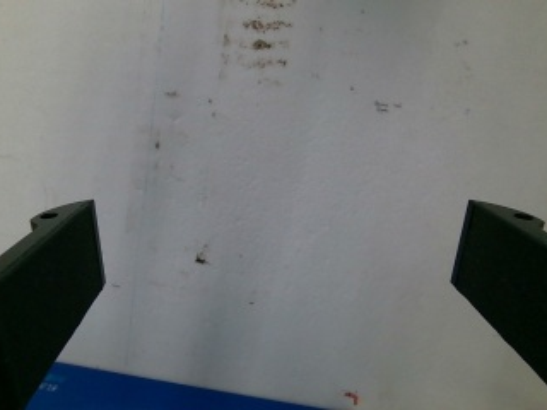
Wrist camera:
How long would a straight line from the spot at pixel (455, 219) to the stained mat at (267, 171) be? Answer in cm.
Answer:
12.0cm.
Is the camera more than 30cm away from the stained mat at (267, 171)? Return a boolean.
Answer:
False
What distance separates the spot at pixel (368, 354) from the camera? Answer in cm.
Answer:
24.5cm.
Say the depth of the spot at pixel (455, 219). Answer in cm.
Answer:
23.8cm.
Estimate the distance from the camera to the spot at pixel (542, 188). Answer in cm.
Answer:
23.9cm.
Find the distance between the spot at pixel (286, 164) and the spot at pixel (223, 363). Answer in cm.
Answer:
13.5cm.
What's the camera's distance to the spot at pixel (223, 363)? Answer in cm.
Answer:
24.0cm.
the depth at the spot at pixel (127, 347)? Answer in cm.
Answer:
23.6cm.
